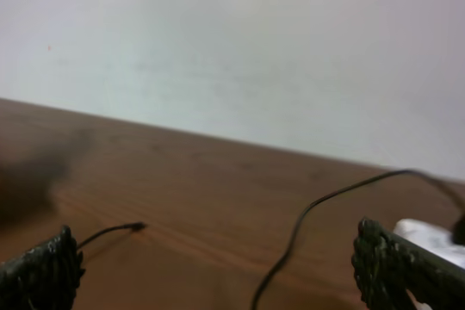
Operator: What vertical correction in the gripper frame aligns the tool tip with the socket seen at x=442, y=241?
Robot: 13.3 cm down
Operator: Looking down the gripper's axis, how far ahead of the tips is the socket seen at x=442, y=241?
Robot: 15.6 cm
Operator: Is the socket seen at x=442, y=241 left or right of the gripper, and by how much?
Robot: 24.1 cm right
